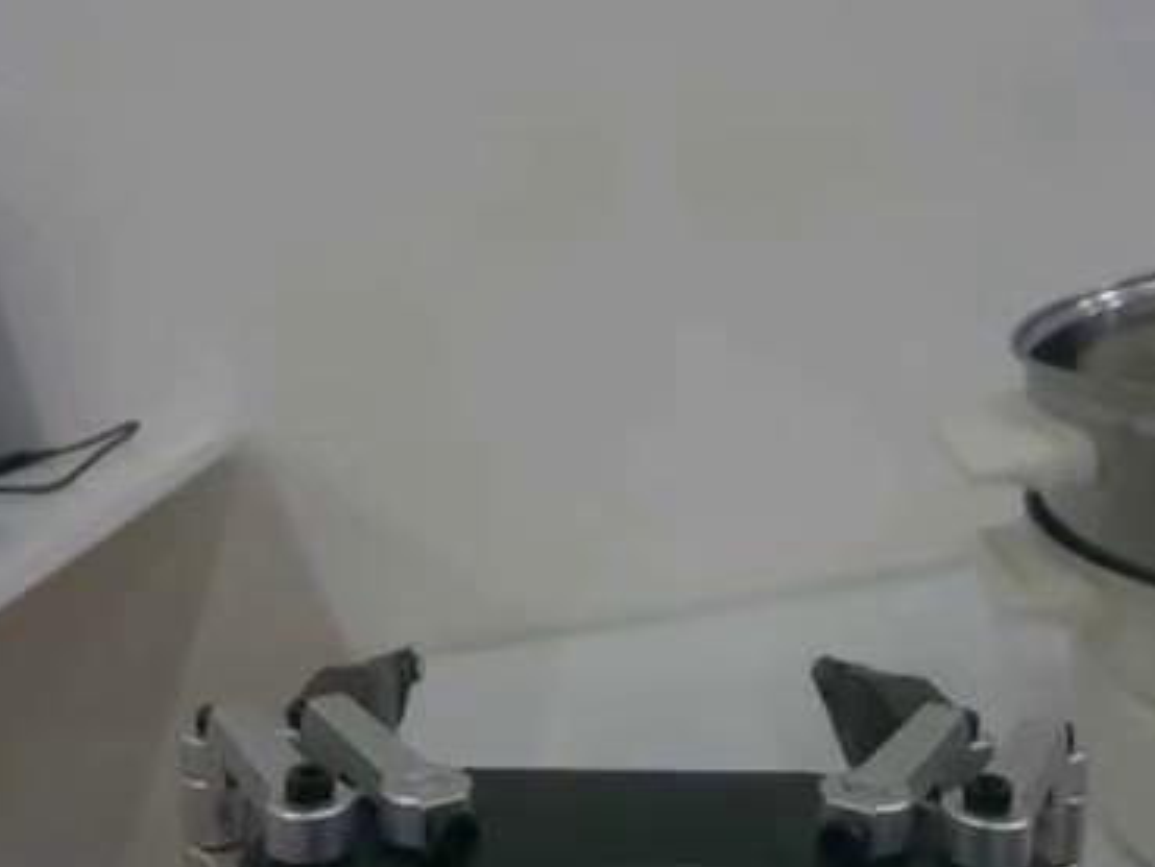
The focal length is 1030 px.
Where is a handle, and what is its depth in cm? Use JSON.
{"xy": [1009, 446], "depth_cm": 40.4}
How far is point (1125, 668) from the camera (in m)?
0.404
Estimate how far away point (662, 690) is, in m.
0.664
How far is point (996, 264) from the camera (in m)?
0.696
